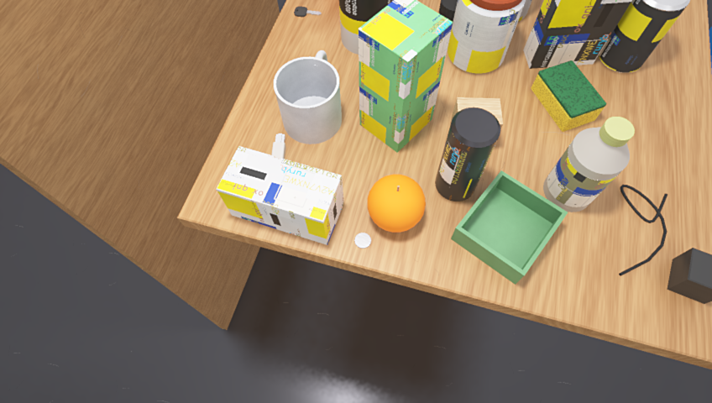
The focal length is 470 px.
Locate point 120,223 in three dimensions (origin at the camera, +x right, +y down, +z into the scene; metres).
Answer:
(-0.408, 0.039, 0.808)

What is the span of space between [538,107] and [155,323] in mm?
1315

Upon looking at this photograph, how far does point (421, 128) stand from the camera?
0.654 meters

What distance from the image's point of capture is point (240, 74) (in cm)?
112.0

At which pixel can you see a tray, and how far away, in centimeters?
(508, 227), 58.5 centimeters

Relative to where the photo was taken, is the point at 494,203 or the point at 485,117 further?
the point at 494,203

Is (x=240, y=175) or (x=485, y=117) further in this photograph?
(x=240, y=175)

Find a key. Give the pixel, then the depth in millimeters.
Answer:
(305, 12), 761 millimeters

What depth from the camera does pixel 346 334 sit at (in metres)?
1.453

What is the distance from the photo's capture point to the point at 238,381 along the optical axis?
1396 mm

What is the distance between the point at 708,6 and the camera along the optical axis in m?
2.068

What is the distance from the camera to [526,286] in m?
0.554

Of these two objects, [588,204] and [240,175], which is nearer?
[240,175]

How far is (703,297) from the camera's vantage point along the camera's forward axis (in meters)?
0.530

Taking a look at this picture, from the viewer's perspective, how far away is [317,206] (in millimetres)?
524

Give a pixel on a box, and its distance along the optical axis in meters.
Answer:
[400, 70], 0.502 meters

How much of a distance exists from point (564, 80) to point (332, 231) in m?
0.384

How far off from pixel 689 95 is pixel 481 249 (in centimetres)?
41.9

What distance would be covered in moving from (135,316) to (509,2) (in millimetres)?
1414

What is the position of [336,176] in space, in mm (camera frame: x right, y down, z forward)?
(-23, -29, 541)
